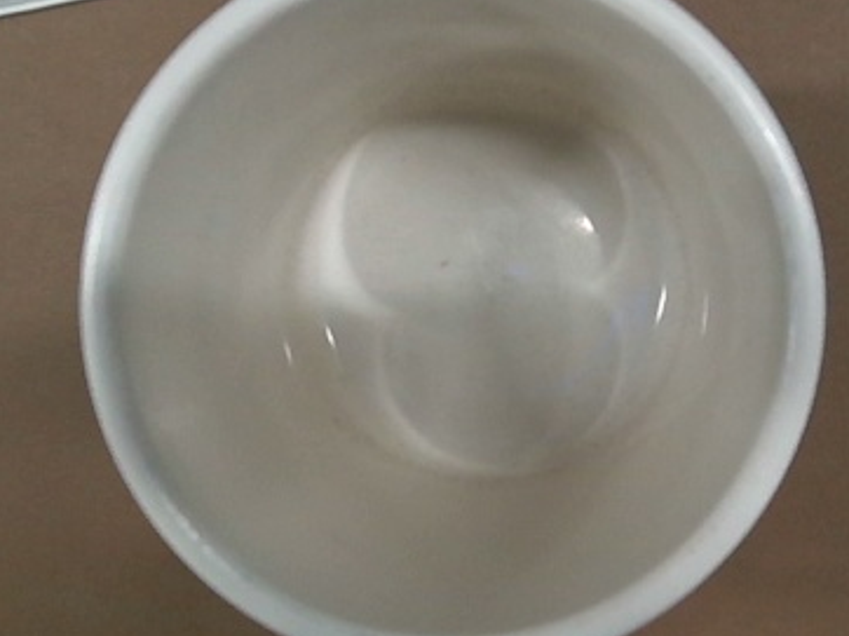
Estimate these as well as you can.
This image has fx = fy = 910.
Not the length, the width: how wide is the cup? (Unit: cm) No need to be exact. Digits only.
9
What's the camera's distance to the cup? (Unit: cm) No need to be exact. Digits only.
19
